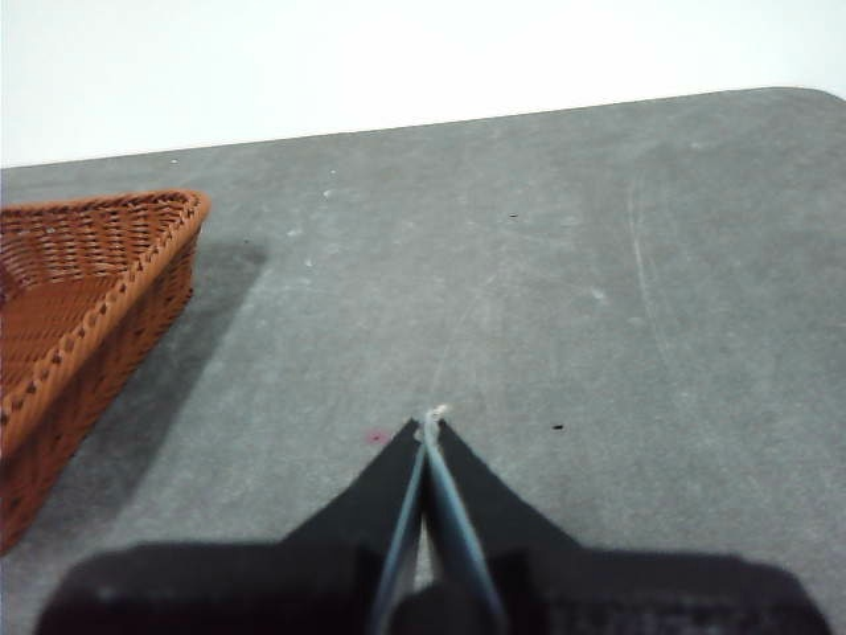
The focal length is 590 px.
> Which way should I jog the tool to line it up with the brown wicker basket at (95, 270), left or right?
Left
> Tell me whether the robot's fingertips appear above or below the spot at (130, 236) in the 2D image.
Below
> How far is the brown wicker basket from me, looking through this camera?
44.5 cm
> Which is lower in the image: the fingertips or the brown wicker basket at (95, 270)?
The fingertips
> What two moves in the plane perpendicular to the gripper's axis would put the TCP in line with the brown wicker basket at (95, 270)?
Left 25.0 cm; down 5.7 cm
